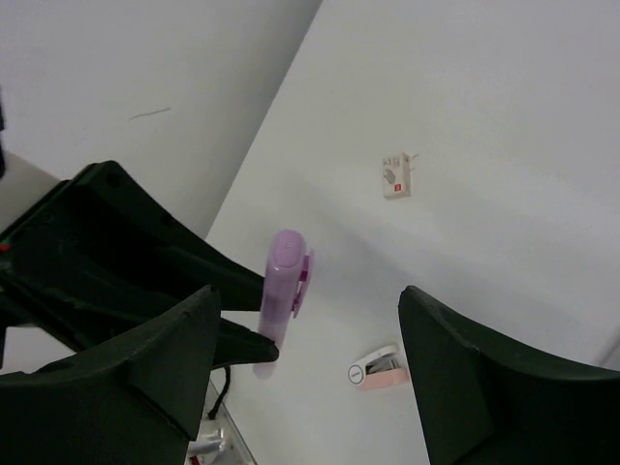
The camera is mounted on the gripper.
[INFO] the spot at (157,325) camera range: 0.101 m.
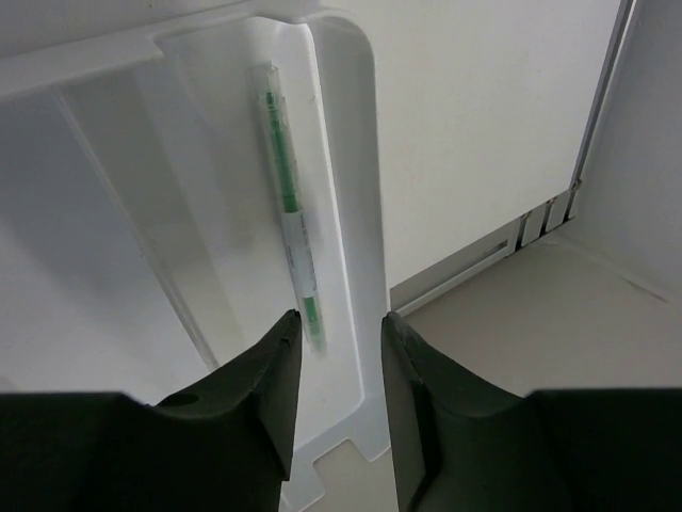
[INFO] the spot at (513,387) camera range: 0.304 m.
